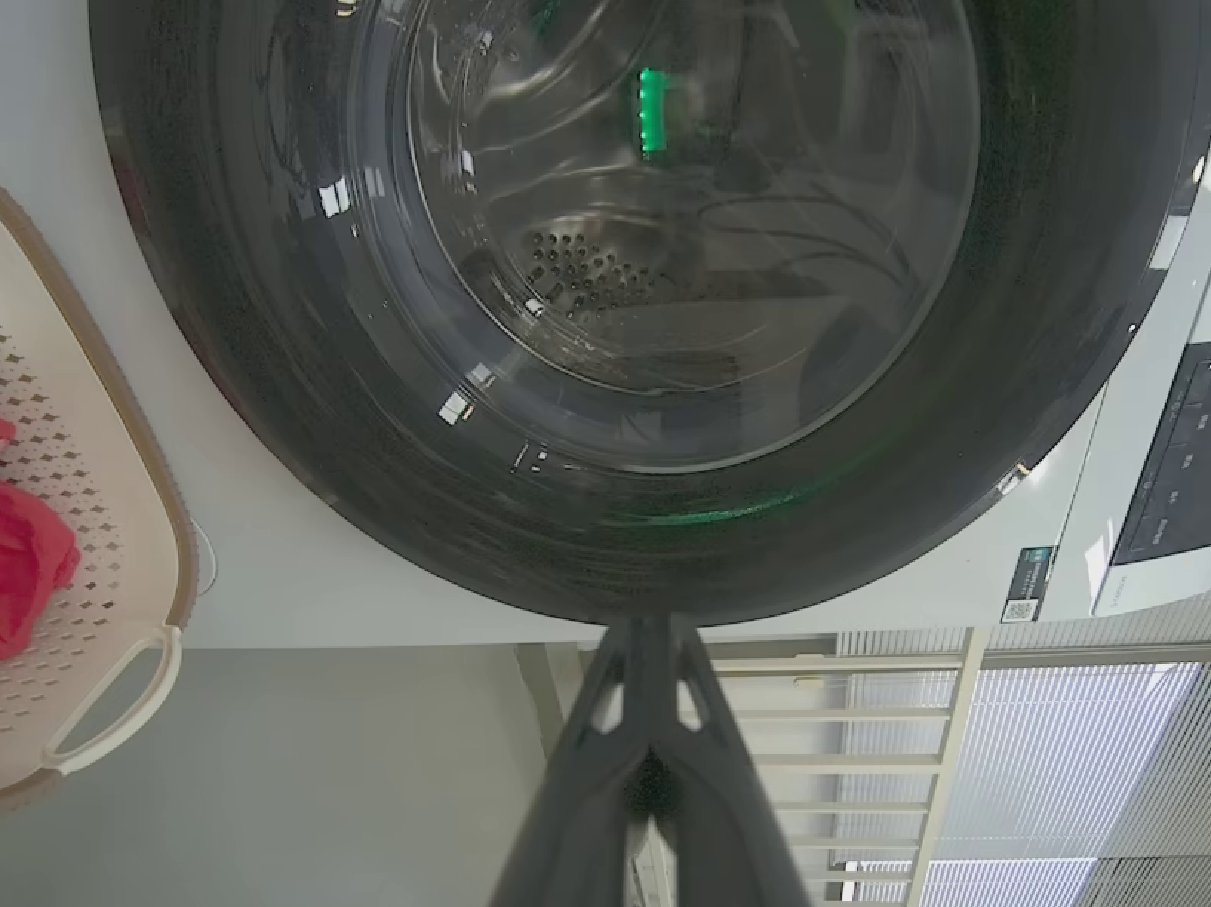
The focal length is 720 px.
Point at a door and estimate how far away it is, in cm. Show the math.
Pixel: (294, 369)
Endpoints: (175, 312), (1143, 312)
Apparent span = 1143 - 175 = 968 px
True span: about 47.0 cm
Depth = focal length * true span / apparent span = 720 * 47.0 / 968 = 35.0 cm
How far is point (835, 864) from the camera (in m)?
1.85
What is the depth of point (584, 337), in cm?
42.6
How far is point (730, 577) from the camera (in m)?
0.42
